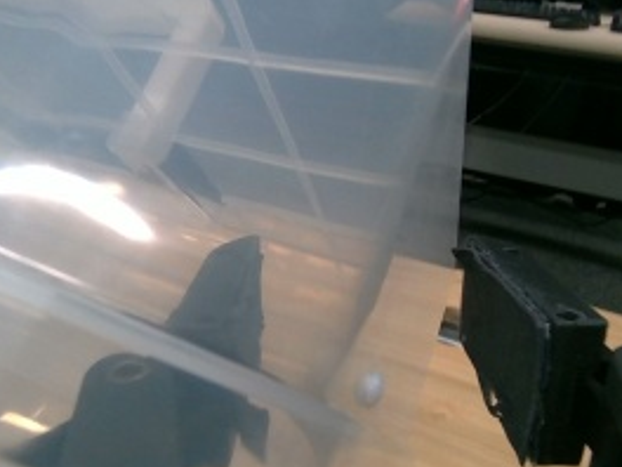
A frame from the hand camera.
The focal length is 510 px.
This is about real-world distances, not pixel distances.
Going straight from the spot at pixel (578, 45) to the spot at pixel (559, 15) covers 25.9 cm.
Going straight from the spot at pixel (613, 324) to the spot at pixel (533, 24) covers 95.4 cm.
Going straight from the spot at pixel (616, 364) to the spot at pixel (444, 376) covers 32.9 cm.
Seen from the camera, of the spot at pixel (578, 45) and the spot at pixel (613, 324) the further one is the spot at pixel (578, 45).
